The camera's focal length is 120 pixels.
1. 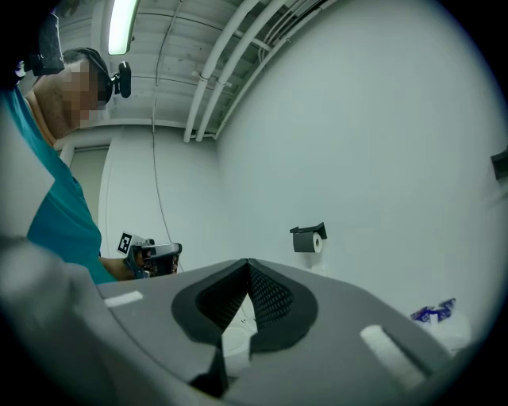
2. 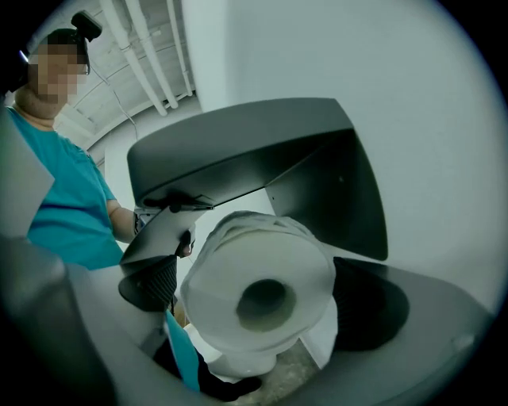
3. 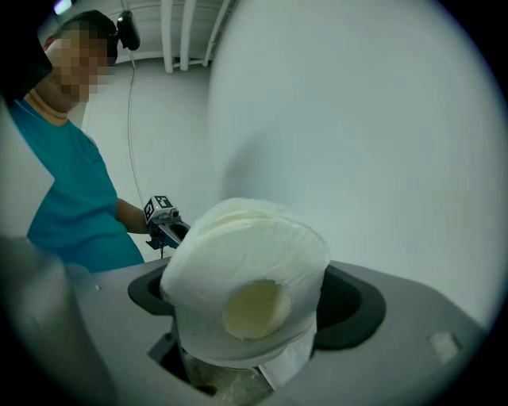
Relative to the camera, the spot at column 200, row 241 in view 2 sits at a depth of 106 centimeters.
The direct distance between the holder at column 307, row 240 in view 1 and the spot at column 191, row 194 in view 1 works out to 132 centimeters.
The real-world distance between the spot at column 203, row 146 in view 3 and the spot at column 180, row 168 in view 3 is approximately 34 centimeters.
